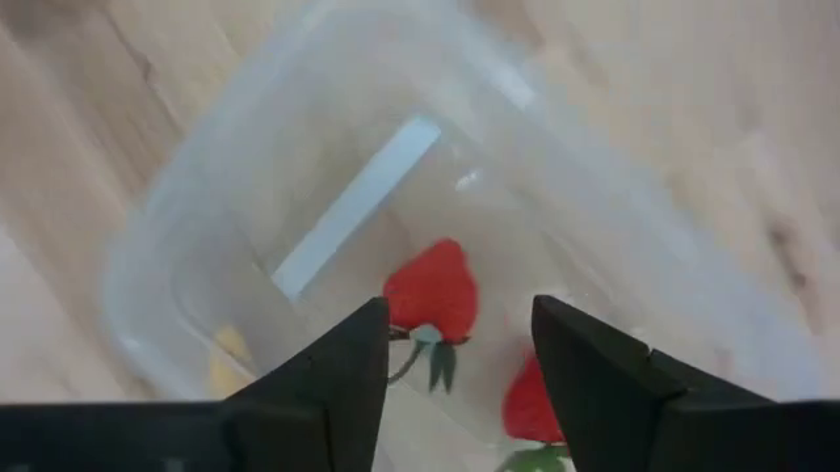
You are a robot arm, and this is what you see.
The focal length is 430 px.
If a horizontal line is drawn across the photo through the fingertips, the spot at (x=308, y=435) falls below it.
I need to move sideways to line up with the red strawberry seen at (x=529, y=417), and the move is 2.7 cm to the right.
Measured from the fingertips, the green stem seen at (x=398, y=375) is 7.3 cm away.
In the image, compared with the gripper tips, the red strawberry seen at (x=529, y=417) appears lower.
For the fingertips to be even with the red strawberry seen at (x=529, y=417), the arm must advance 2.0 cm.
